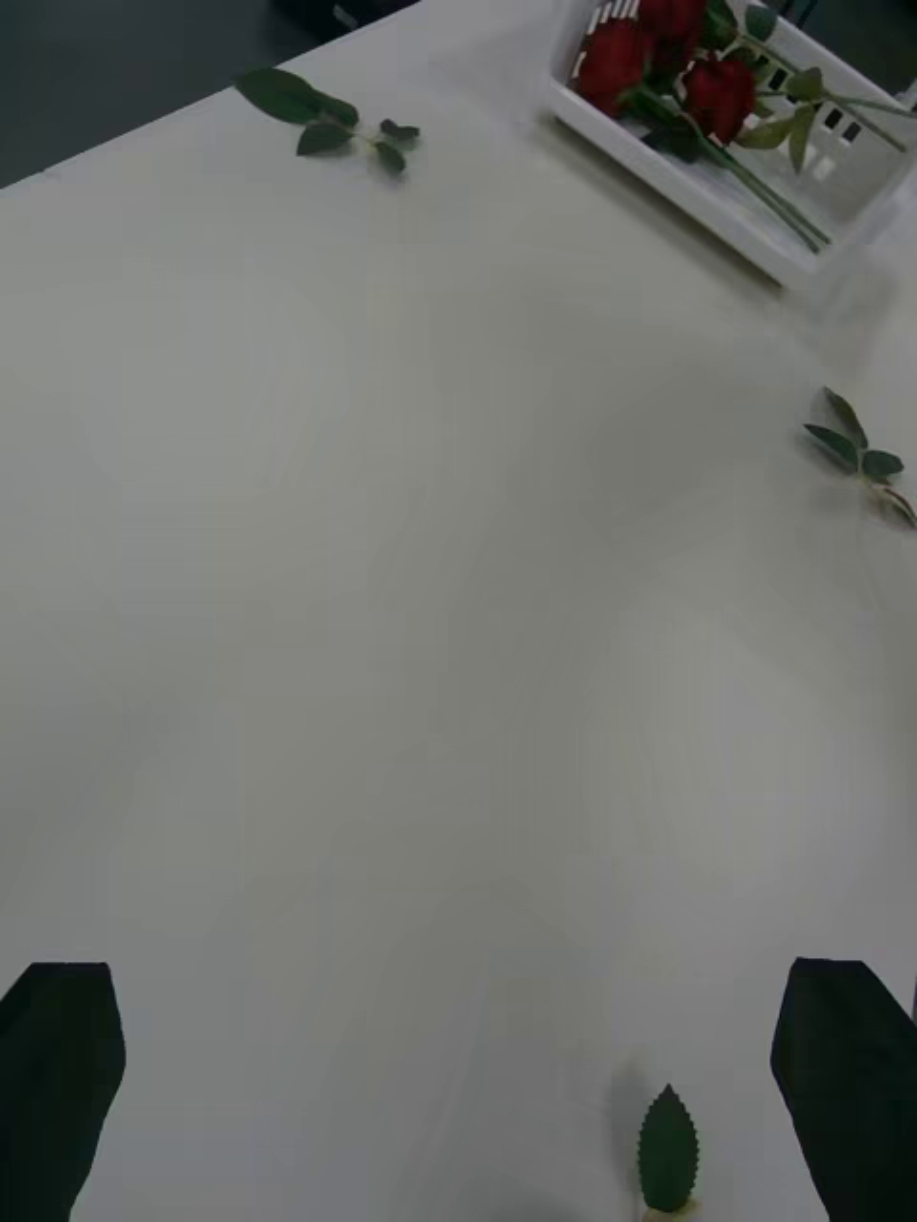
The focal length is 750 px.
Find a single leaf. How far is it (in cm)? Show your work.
Pixel: (669, 1148)
Endpoints: (639, 1150), (698, 1150)
Apparent size = 698 - 639 = 59 px
Physical size: about 2.6 cm
Distance = focal length * physical size / apparent size = 750 * 2.6 / 59 = 33.1 cm
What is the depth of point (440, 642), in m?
0.421
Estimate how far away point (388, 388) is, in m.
0.502
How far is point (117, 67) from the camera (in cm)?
176.5
